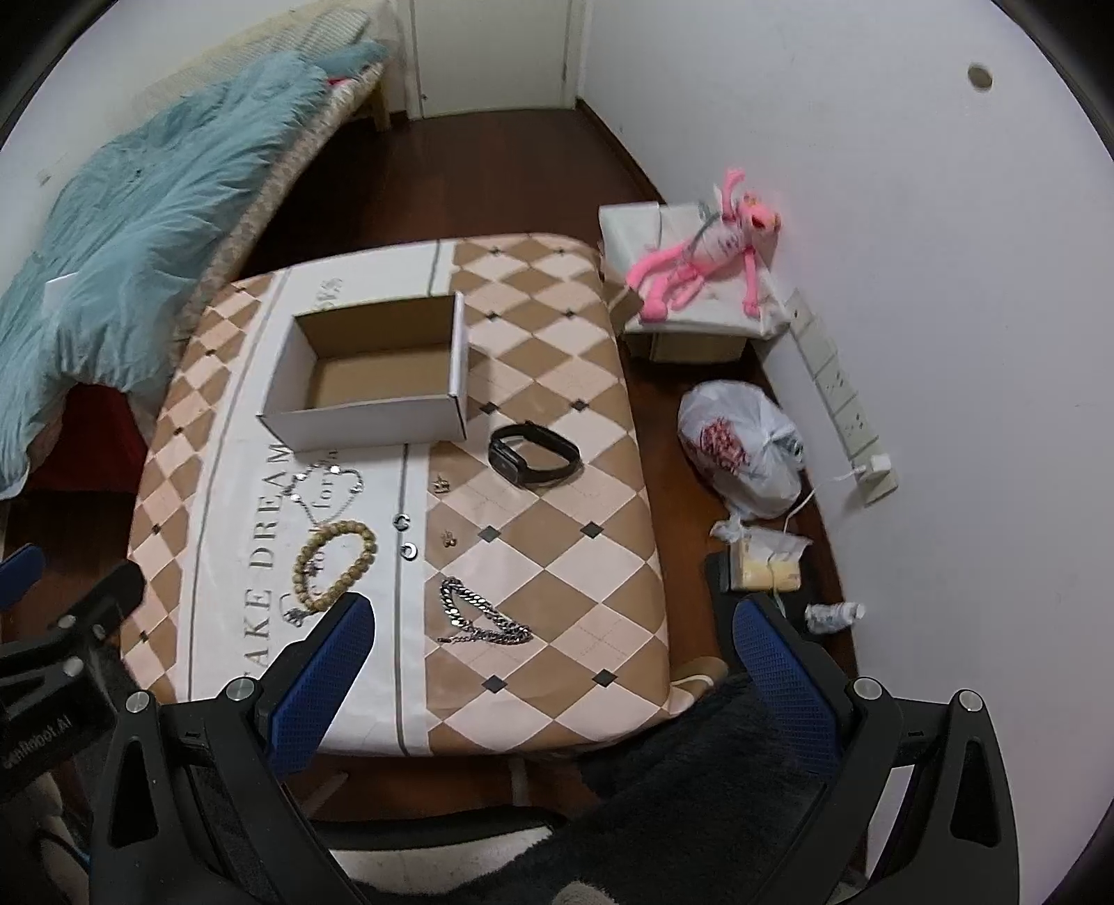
[request] The black smartwatch vs the box near (373, 372): which is smaller in real life?
(A) the box
(B) the black smartwatch
[reply] B
[request] In which horizontal direction must the pink plush toy be translated to be centred in the frame?
(A) left
(B) right
[reply] A
[request] Please state whether the black smartwatch is down or up from the pink plush toy in the image frame.
(A) up
(B) down
[reply] B
